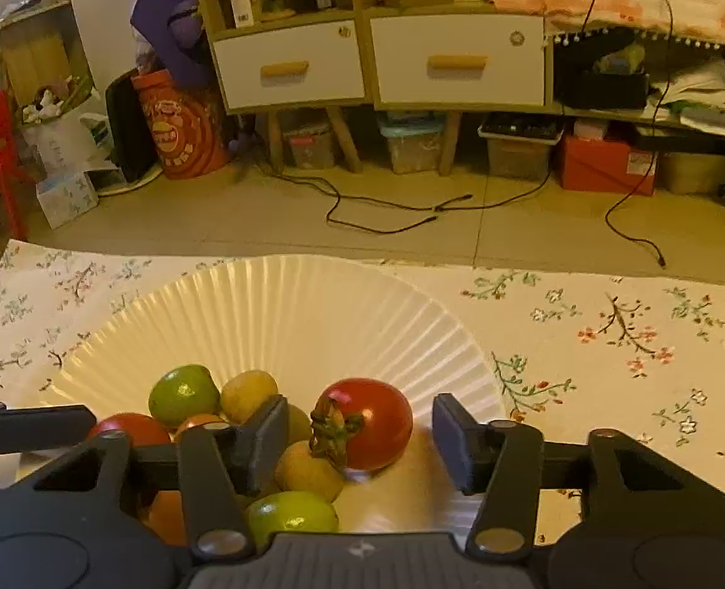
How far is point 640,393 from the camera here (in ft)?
0.645

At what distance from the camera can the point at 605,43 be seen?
0.741 meters

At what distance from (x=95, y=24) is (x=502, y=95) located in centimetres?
142.8

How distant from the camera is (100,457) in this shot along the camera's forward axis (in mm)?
76

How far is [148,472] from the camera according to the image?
82mm

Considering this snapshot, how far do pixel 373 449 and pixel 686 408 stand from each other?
15.5cm

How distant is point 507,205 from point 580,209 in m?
0.163

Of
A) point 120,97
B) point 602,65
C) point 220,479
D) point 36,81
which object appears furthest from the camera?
point 36,81

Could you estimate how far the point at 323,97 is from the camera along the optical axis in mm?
1017

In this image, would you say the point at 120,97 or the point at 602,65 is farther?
the point at 120,97

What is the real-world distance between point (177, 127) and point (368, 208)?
0.641 m

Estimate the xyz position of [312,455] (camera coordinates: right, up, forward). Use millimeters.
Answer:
(-19, -60, 169)

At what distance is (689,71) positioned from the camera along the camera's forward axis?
29.76 inches

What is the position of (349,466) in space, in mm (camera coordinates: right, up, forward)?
(-5, -63, 163)

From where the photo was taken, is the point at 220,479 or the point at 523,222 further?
the point at 523,222

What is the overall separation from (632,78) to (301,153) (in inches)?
32.32

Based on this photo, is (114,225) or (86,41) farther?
(86,41)

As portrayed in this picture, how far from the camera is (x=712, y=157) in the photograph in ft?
2.712

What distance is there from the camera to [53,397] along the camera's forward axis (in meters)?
0.194

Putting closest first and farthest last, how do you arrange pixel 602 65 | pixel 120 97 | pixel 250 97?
pixel 602 65 < pixel 250 97 < pixel 120 97

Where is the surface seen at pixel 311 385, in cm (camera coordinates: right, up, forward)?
(-2.4, -4.3, 22.2)

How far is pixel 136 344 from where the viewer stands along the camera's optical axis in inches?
8.97

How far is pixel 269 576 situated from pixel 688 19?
108.1 centimetres
